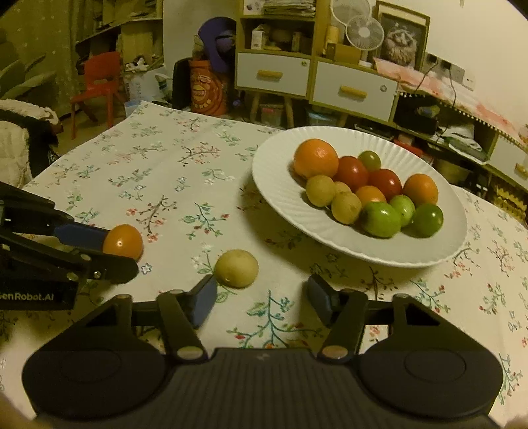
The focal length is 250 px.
Q1. how far is it the round tan fruit at (236, 268) to the red chair at (99, 82)
Report lengths in mm.
A1. 1750

Q2. Out of the red chair and the white plate, which one is the farther away?
A2. red chair

Q3. I'm about to grab the round tan fruit at (236, 268). How wide is it in mm?
A3. 28

Q4. What is the Euclidean distance between the orange fruit at (123, 242) and the white plate at (280, 185) in mm?
A4. 130

